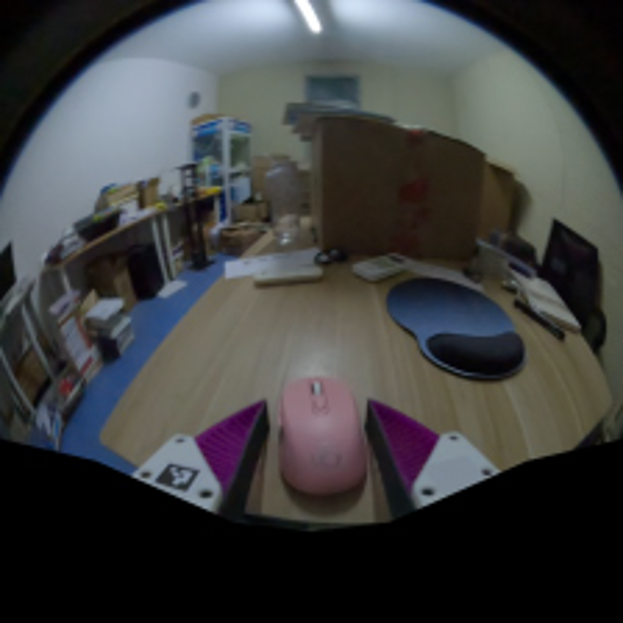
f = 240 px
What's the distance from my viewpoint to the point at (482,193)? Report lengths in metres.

~0.441 metres

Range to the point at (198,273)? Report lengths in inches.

~90.4 inches

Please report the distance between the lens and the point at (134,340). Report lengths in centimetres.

~137.0 centimetres

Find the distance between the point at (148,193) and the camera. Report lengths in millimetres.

~1797 millimetres

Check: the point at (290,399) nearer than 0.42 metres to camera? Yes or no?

Yes

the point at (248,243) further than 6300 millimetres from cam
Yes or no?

No

